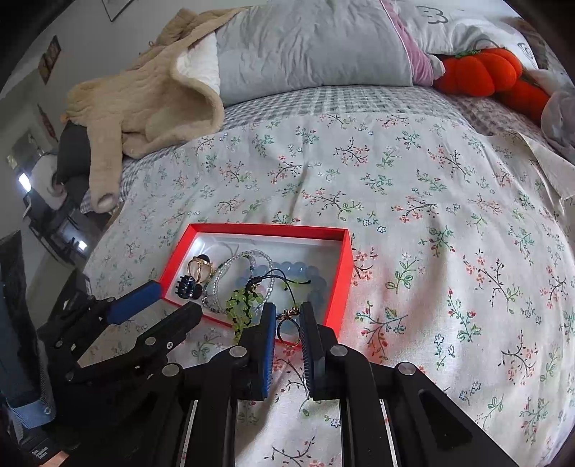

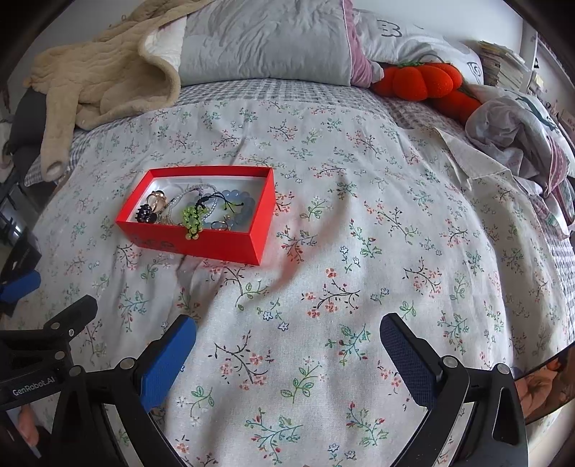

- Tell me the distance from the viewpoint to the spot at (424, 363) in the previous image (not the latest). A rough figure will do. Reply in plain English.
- About 13 centimeters.
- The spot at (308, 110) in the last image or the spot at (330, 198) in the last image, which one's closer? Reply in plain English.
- The spot at (330, 198) in the last image, by the look of it.
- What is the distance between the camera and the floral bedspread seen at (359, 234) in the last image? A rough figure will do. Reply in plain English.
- Depth: 25 centimeters.
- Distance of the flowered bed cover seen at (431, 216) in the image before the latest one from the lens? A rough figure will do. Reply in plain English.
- It's about 21 centimeters away.
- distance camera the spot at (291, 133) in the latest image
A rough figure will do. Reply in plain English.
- 38 centimeters from the camera.
